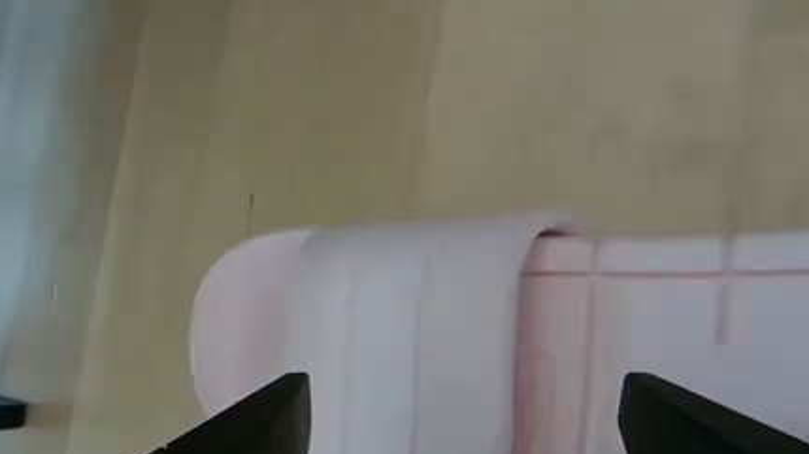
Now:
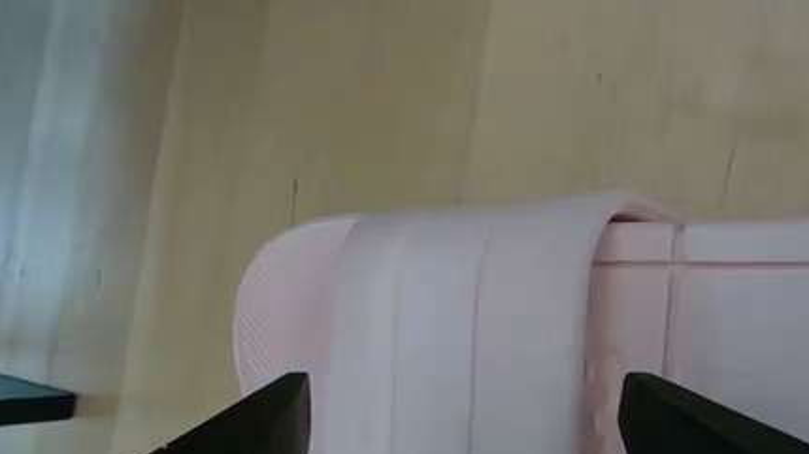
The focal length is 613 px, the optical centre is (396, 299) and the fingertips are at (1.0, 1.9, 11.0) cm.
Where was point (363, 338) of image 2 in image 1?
[315, 345]
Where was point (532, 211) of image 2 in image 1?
[470, 227]
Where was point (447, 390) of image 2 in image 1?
[393, 392]
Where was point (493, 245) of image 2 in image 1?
[433, 258]
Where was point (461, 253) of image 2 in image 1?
[404, 264]
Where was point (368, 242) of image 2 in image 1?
[320, 255]
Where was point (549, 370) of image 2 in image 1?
[485, 370]
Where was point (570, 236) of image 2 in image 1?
[502, 250]
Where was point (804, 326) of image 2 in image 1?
[700, 328]
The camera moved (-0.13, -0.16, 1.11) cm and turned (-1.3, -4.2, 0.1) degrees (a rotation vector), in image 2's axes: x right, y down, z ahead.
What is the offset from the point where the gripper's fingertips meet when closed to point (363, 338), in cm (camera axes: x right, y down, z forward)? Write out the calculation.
Same point in image 1: (315, 345)
Lens distortion: small
With the camera's turn undone = (315, 345) rotated by (1.3, 4.2, -0.1) degrees = (361, 331)
Disparity in y = 331 - 338 = -7 px, too small to triangulate
Depth by eye ≈ 15.0 cm
Right of the camera = (x - centre x) * depth / focal length = (363 - 396) * 15.0 / 613 = -0.8 cm
Down from the camera = (y - centre y) * depth / focal length = (338 - 299) * 15.0 / 613 = 1.0 cm
Offset = (right, down, depth) - fingertips = (-0.8, 1.0, 15.0) - (1.0, 1.9, 11.0) = (-1.8, -0.9, 4.0) cm
Between the fingers? no
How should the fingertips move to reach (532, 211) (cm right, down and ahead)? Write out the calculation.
Same point in image 1: (470, 227)
Lens distortion: small
With the camera's turn undone = (470, 227) rotated by (1.3, 4.2, -0.1) degrees = (516, 212)
Disparity in x = 516 - 532 = -16 px
Pixels from centre = 516 - 396 = 120 px
Depth = (focal length * move right - pixels from centre * move ahead) / disparity = (613 * (-0.13) - 120 * 1.11) / (-16) = (-79.69 - 133.2) / (-16) = -212.89 / (-16) = 13.3 cm
Right of the camera = (x - centre x) * depth / focal length = (532 - 396) * 13.3 / 613 = 3.0 cm
Down from the camera = (y - centre y) * depth / focal length = (211 - 299) * 13.3 / 613 = -1.9 cm
Offset = (right, down, depth) - fingertips = (3.0, -1.9, 13.3) - (1.0, 1.9, 11.0) = (2.0, -3.8, 2.3) cm
Between the fingers? no
